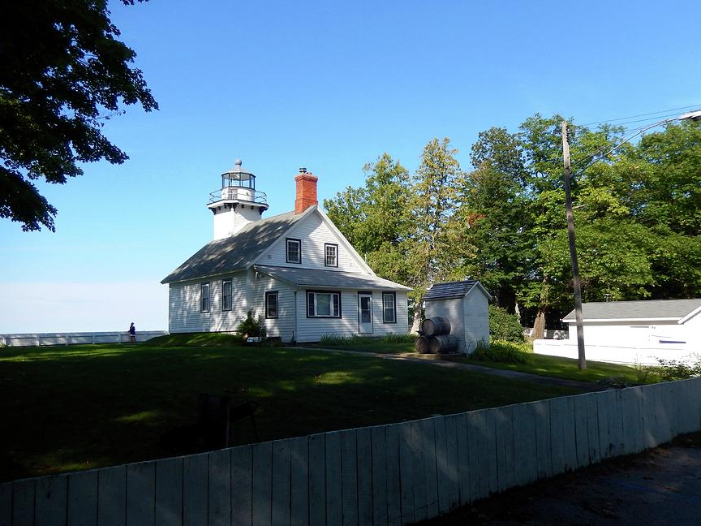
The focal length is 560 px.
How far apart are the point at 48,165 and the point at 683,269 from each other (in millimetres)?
39578

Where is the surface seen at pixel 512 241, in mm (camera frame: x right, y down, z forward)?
(13540, -1797, 46943)

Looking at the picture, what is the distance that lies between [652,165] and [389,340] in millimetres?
26793

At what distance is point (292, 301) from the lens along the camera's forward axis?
89.9 ft

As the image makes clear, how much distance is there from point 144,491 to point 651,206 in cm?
4435

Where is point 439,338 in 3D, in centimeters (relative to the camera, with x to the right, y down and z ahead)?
(320, 270, 2021)

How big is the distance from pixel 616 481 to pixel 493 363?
10.4m

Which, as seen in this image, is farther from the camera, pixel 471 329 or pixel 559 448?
pixel 471 329

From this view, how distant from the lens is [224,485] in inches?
190

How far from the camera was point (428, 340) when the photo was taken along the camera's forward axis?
66.9 ft

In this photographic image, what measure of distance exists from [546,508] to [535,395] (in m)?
5.86

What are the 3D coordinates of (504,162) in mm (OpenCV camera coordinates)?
(13494, -8795, 49256)

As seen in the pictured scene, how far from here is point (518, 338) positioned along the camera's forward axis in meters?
37.5

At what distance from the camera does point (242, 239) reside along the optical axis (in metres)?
35.3

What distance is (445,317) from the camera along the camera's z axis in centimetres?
2122

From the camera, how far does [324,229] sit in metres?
33.1

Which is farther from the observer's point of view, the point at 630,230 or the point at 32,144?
the point at 630,230

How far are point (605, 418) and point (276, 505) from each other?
6.50m

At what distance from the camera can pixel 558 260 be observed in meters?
40.3

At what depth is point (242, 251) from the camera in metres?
32.6

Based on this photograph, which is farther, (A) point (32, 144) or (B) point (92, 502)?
(A) point (32, 144)

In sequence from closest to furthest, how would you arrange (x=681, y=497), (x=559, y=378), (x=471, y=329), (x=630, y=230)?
(x=681, y=497) → (x=559, y=378) → (x=471, y=329) → (x=630, y=230)

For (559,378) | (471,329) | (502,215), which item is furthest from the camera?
(502,215)
